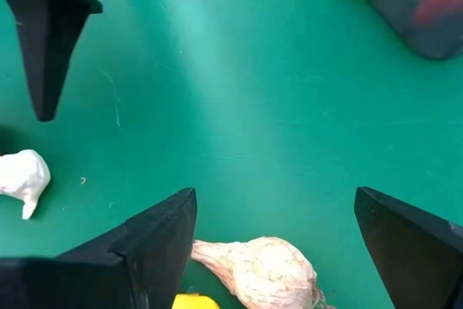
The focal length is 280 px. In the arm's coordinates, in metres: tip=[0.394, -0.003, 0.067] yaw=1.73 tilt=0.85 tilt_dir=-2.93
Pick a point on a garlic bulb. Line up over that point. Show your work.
Garlic bulb: pixel (261, 266)
Where the gripper would land: (273, 231)
Error right in the image ≈ -0.007 m
Error up in the image ≈ -0.019 m
Image right, in the arm's axes = (cos(yaw), sin(yaw)) = (cos(1.73), sin(1.73)) = (-0.159, 0.987)
Image up, in the arm's axes = (-sin(yaw), cos(yaw)) = (-0.987, -0.159)
Move = error right × image right + error up × image up = -0.007 × (-0.159, 0.987) + (-0.019) × (-0.987, -0.159) = (0.020, -0.004) m
New position = tip + move = (0.394, -0.003) + (0.020, -0.004) = (0.414, -0.007) m
Distance to move = √(0.020² + (-0.004)²) = 0.02040 m
Lined up before the move (within 0.02 m)? 0.02040 ≥ 0.02, so no
